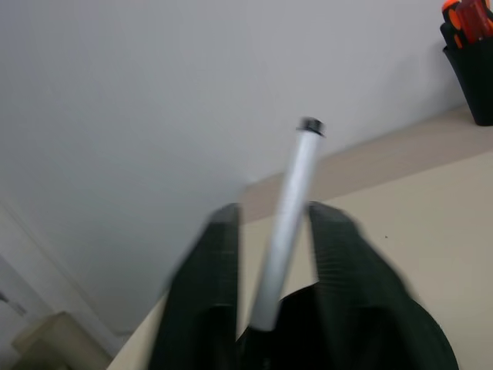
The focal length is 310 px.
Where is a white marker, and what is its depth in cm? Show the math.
Position in the image: (296, 177)
Edges: (259, 330), (314, 118)
Span in pixels = √((314 - 259)² + (330 - 118)²) = 219 px
Real span ≈ 7.4 cm
Distance from the camera = focal length × real span / span in pixels = 310 × 7.4 / 219 = 10.5 cm
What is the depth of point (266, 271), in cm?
10.1
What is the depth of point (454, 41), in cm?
39.7
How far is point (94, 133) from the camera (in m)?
0.853
